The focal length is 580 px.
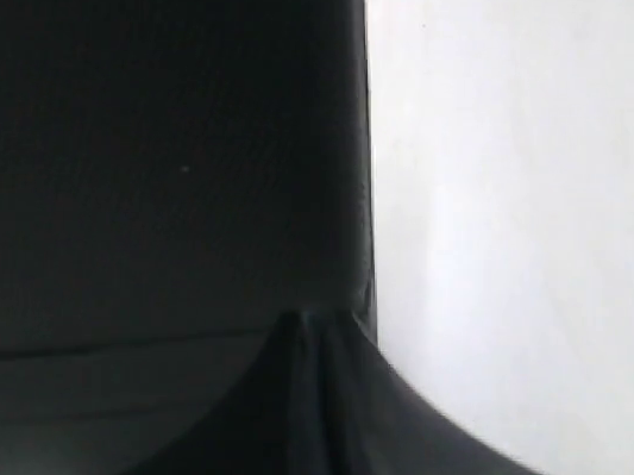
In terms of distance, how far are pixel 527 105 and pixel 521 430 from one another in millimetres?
187

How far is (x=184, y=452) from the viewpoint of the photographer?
0.219 ft

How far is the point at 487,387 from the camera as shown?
0.234 meters

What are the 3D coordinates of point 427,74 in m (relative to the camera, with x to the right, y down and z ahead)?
(0.068, -0.101, 0.360)

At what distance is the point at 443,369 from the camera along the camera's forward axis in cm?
24.2

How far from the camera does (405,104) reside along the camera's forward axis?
346 mm

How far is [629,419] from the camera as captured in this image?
220 millimetres

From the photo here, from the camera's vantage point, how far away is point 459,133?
32.4cm

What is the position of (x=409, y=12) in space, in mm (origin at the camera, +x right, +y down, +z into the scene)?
(64, -156, 405)

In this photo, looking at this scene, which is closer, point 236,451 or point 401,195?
point 236,451

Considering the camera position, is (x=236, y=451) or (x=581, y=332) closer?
(x=236, y=451)

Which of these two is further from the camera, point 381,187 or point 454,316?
point 381,187

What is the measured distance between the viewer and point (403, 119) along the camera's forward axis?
1.108 feet

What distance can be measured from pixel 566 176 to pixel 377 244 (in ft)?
0.334

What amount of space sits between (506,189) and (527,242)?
3.4 cm

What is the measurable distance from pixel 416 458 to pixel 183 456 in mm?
25

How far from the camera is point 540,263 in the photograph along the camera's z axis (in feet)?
0.872
